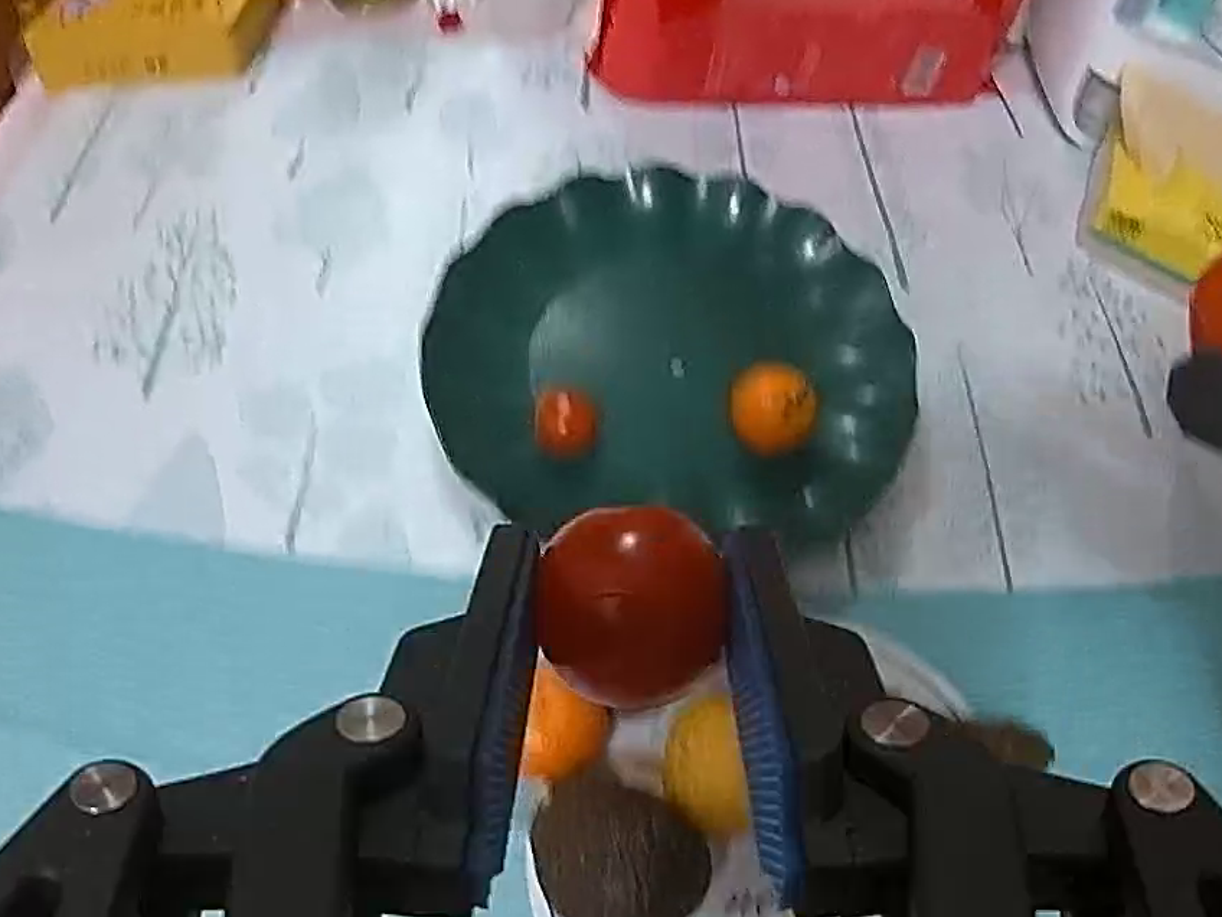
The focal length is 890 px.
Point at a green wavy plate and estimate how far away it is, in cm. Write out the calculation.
Location: (640, 287)
Opposite edges: (422, 342), (913, 365)
Apparent size = sqrt((913 - 422)^2 + (365 - 342)^2) = 492 px
Real size ≈ 24.2 cm
Distance from the camera = focal length * real size / apparent size = 890 * 24.2 / 492 = 43.8 cm
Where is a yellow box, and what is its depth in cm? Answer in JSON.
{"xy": [136, 20], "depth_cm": 53.7}
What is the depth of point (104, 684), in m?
0.323
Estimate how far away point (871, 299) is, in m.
0.452
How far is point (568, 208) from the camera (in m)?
0.480
